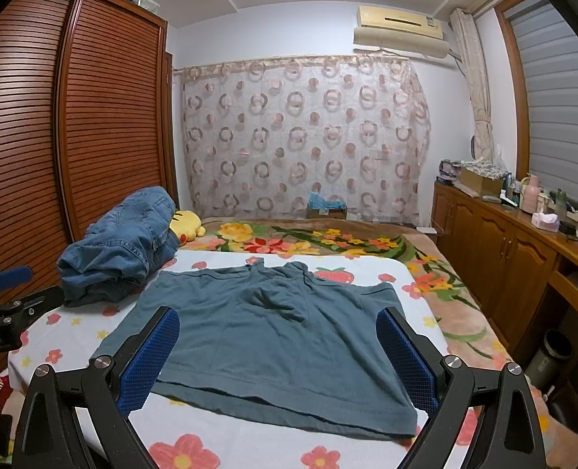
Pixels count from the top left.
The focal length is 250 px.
Q1. Work out how far the point at column 321, row 122 is from the camera's viewpoint. [inches]
A1. Around 80 inches

Q2. the camera and the point at column 246, row 146 less than 69 inches apart? Write 1 for yes and 0 for no.
A2. 0

Q3. What's the depth to the point at column 178, row 267 in inches?
A3. Around 18 inches

Q4. Is the point at column 345, row 314 more than 20 inches from where the picture was taken? Write 1 for yes and 0 for no.
A4. 0

Q5. What's the camera depth reading for the point at column 79, row 335 in inches?
A5. Around 9 inches

Q6. What's the distance to the point at column 472, row 171 from the camera position in inches?
A6. Around 56 inches

